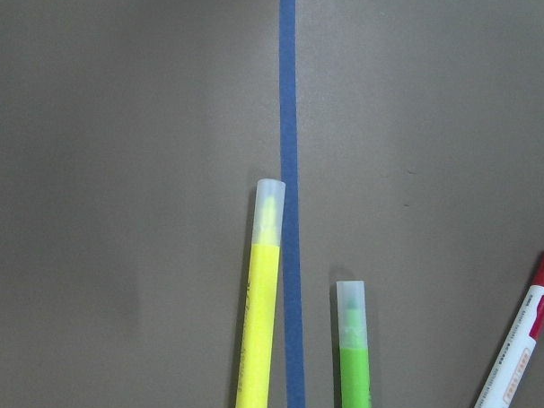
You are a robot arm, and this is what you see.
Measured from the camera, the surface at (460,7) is 29.2 cm away.
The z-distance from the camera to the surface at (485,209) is 26.8 cm.
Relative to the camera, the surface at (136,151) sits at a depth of 22.1 cm.
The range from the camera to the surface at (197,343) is 21.2 cm.
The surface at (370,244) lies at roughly 24.5 cm from the camera.
